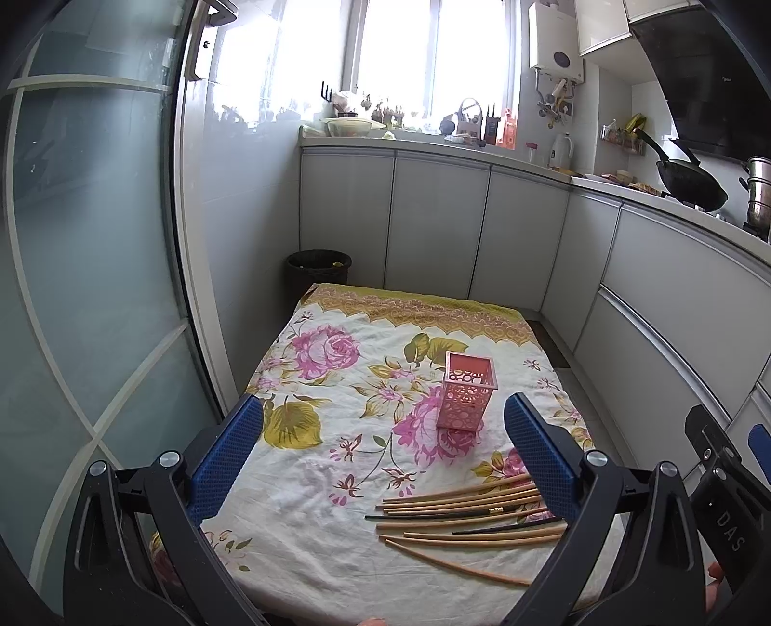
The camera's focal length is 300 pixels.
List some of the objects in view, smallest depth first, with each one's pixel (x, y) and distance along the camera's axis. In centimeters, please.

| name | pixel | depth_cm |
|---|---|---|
| pink pen holder | [454, 422] | 43.4 |
| floral tablecloth | [349, 390] | 50.3 |
| black trash can | [304, 268] | 101.5 |
| electric kettle | [561, 153] | 132.4 |
| orange bottle | [508, 141] | 146.3 |

